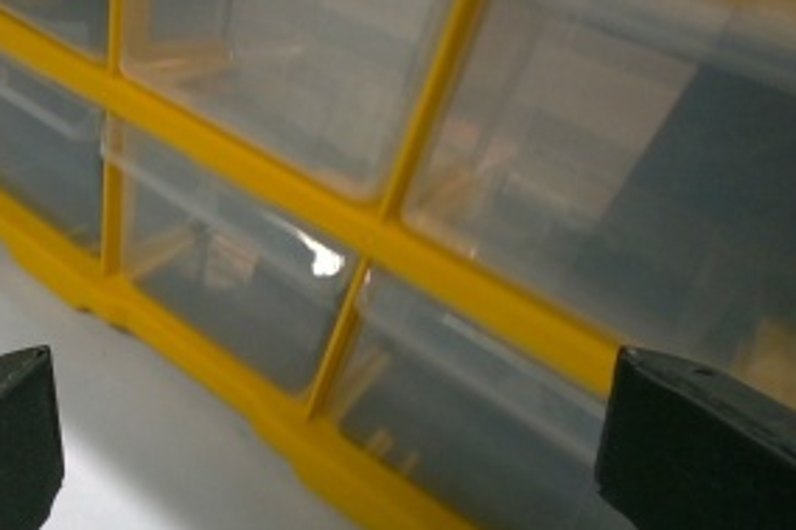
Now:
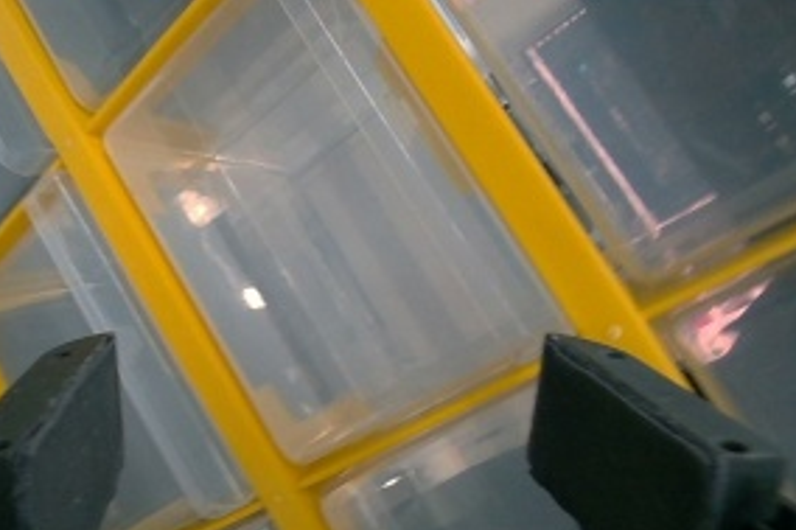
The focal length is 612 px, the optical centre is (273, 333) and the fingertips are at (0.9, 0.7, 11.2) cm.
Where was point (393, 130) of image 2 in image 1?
out of view
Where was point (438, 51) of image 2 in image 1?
out of view
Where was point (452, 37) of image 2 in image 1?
out of view
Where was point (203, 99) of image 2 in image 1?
out of view
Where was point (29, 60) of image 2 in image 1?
[56, 59]
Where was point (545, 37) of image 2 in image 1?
out of view
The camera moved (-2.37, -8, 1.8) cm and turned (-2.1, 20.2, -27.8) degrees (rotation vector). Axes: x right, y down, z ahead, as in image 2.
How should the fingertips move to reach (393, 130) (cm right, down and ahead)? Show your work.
Match in image 1: out of view, so can't triangulate
Depth by eye: about 13.7 cm
Right of the camera = (x - centre x) * depth / focal length = (393 - 273) * 13.7 / 612 = 2.7 cm
Down from the camera = (y - centre y) * depth / focal length = (130 - 333) * 13.7 / 612 = -4.5 cm
From the fingertips = (right, down, depth) - fingertips = (2.7, -4.5, 13.7) - (0.9, 0.7, 11.2) = (1.8, -5.2, 2.5) cm
Would closing now pinch that exact spot? no
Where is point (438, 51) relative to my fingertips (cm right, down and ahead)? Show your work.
Match in image 1: out of view, so can't triangulate
Depth by eye: about 13.2 cm
Right of the camera = (x - centre x) * depth / focal length = (438 - 273) * 13.2 / 612 = 3.6 cm
Down from the camera = (y - centre y) * depth / focal length = (51 - 333) * 13.2 / 612 = -6.1 cm
From the fingertips = (right, down, depth) - fingertips = (3.6, -6.1, 13.2) - (0.9, 0.7, 11.2) = (2.7, -6.8, 2.0) cm
Would closing now pinch that exact spot? no
